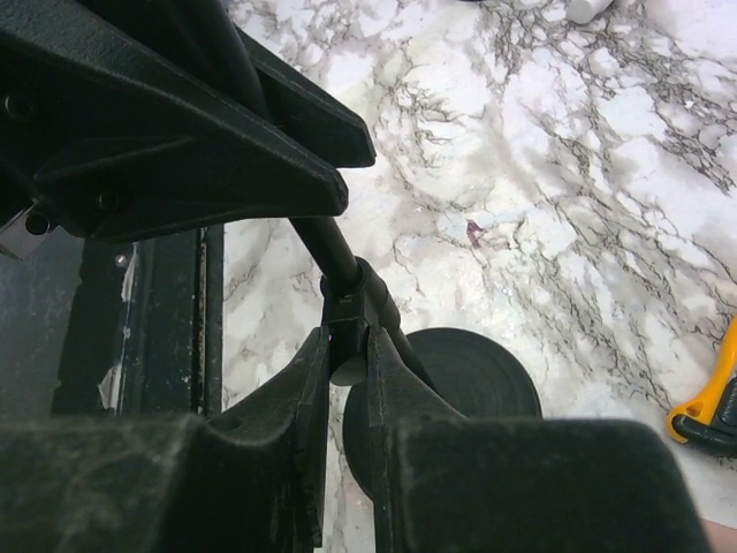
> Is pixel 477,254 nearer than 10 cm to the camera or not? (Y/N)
N
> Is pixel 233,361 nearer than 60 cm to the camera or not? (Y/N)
Y
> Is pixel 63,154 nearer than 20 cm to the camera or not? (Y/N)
Y
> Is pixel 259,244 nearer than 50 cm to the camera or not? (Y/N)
Y
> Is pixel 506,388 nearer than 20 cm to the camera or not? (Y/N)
N
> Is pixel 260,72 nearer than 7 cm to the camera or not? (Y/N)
N
